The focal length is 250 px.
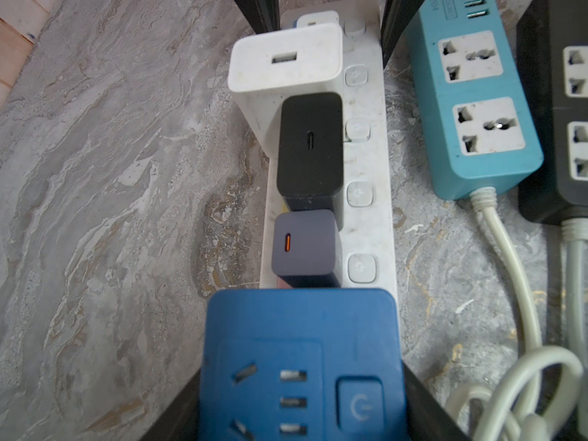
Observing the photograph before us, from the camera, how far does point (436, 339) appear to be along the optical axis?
0.151 meters

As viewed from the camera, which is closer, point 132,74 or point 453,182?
point 453,182

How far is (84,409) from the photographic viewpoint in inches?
7.45

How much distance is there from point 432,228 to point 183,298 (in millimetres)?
190

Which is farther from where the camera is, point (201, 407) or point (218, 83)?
point (218, 83)

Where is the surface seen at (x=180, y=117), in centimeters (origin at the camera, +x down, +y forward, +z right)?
(-9.2, 24.1, -10.8)

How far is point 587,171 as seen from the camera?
0.427 ft

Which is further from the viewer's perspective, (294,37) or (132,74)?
(132,74)

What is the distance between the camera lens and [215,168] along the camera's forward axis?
21.8 cm

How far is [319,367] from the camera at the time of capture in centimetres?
7.4

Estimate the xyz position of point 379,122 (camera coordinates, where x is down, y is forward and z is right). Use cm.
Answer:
(-5.7, 15.2, 5.3)

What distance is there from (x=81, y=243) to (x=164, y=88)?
157 mm

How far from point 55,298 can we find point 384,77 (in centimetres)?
33.2

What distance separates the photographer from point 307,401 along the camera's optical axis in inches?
2.86

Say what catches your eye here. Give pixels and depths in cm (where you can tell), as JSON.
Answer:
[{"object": "long white power strip", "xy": [369, 164], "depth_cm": 14.6}, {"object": "blue square plug-in socket adapter", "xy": [299, 324]}, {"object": "grey cube charger", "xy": [304, 244]}, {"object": "white USB charger", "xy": [285, 57], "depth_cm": 12.8}, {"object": "teal power strip", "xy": [474, 106], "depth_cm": 15.1}, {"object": "black charger", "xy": [308, 141], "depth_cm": 11.5}]

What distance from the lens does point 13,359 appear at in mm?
214

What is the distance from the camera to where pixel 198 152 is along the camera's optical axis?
0.226 m

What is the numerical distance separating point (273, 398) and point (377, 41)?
202 millimetres
